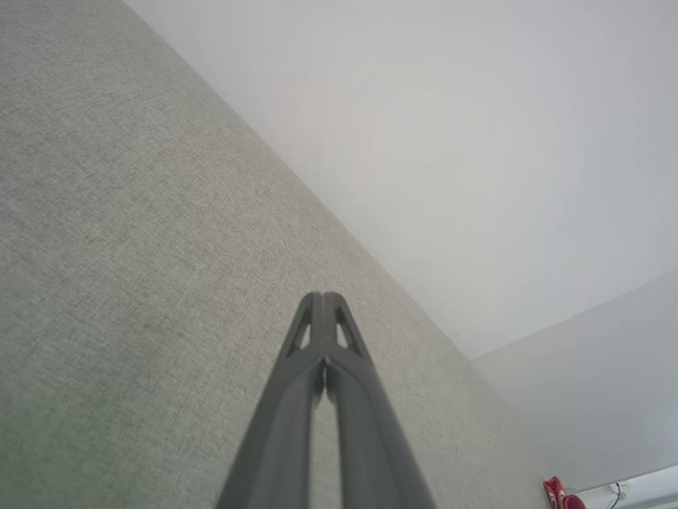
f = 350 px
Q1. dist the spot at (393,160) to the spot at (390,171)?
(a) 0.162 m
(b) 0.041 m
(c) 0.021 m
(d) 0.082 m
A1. c

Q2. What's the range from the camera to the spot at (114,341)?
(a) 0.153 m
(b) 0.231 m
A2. a

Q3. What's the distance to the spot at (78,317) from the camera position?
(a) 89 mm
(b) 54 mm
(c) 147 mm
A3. c

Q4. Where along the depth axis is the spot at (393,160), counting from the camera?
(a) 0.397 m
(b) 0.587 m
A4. b

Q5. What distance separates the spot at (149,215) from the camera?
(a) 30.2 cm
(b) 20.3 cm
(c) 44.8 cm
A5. b

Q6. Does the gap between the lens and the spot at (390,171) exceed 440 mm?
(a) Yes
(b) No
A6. a

